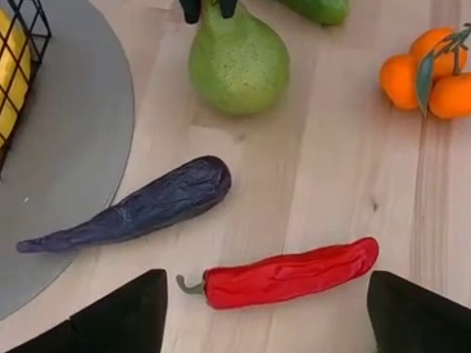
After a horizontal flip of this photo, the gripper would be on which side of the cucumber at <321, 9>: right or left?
Right.

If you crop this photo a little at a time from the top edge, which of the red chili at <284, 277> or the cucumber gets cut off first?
The cucumber.

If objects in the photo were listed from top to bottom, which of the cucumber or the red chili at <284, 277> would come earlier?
The cucumber.

